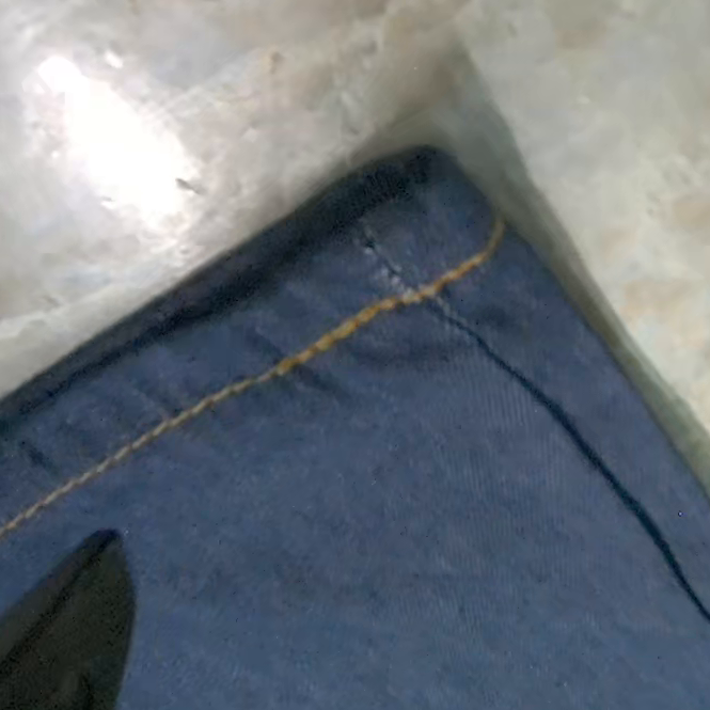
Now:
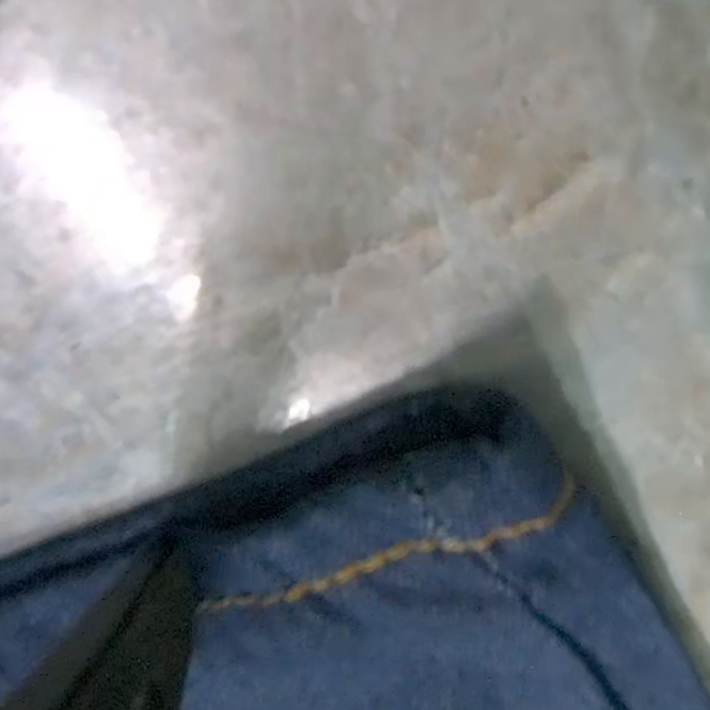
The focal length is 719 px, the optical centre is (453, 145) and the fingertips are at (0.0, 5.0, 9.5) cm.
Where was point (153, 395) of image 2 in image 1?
[225, 161]
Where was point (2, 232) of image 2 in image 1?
[82, 9]
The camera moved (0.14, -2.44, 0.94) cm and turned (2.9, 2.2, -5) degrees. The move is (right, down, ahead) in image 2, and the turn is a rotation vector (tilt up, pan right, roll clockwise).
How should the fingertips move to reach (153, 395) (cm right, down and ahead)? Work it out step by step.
Same point in image 1: (225, 161)
Lens distortion: small
Without the rotation = (225, 161) rotated by (-2.9, -2.2, 5) degrees = (192, 176)
Disparity in y = 176 - 395 = -219 px
Pixels from centre = 176 - 145 = 31 px
Depth = (focal length · move down - pixels from centre · move ahead) / disparity = (719 · (-2.44) - 31 · 0.94) / (-219) = (-1754.36 - 29.14) / (-219) = -1783.5 / (-219) = 8.1 cm
Right of the camera ≈ -3.4 cm
Down from the camera ≈ 2.6 cm
Offset = (right, down, depth) - fingertips = (-3.4, 2.6, 8.1) - (0.0, 5.0, 9.5) = (-3.4, -2.4, -1.4) cm
Between the fingers? no
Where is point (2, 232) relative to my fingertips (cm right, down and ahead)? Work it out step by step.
Same point in image 1: (82, 9)
Lens distortion: small
Without the rotation = (82, 9) rotated by (-2.9, -2.2, 5) degrees = (62, 11)
Disparity in y = 11 - 232 = -221 px
Pixels from centre = 11 - 145 = -134 px
Depth = (focal length · move down - pixels from centre · move ahead) / disparity = (719 · (-2.44) - (-134) · 0.94) / (-221) = (-1754.36 - (-125.96)) / (-221) = -1628.4 / (-221) = 7.4 cm
Right of the camera = (x - centre x) · depth / focal length = (2 - 453) · 7.4 / 719 = -4.6 cm
Down from the camera = (y - centre y) · depth / focal length = (232 - 145) · 7.4 / 719 = 0.9 cm
Offset = (right, down, depth) - fingertips = (-4.6, 0.9, 7.4) - (0.0, 5.0, 9.5) = (-4.6, -4.1, -2.1) cm
Between the fingers? no
